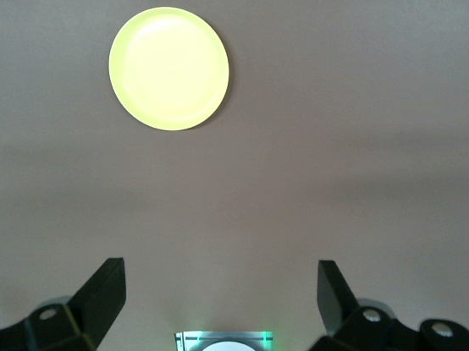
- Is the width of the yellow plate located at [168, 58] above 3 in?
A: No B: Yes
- B
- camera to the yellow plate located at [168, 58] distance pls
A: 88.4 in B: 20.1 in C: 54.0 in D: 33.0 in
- B
